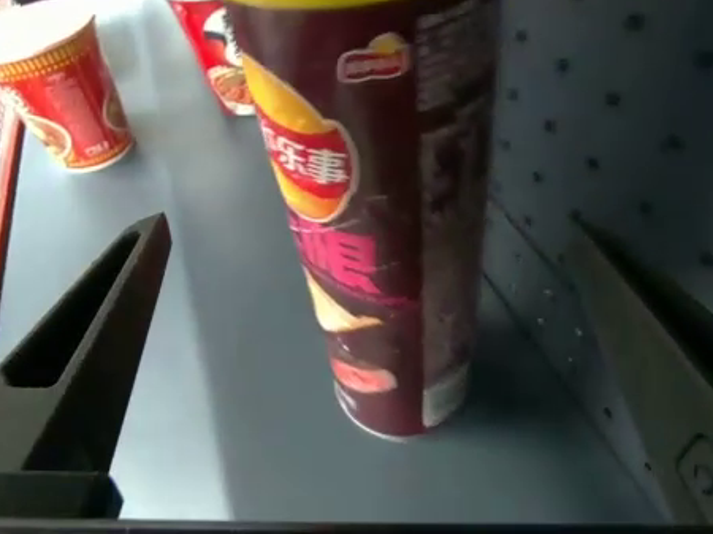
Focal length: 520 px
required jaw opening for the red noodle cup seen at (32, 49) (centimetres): 7.6
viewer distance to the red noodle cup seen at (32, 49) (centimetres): 33.5
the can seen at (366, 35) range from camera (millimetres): 101
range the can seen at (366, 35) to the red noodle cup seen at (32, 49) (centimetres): 32.2
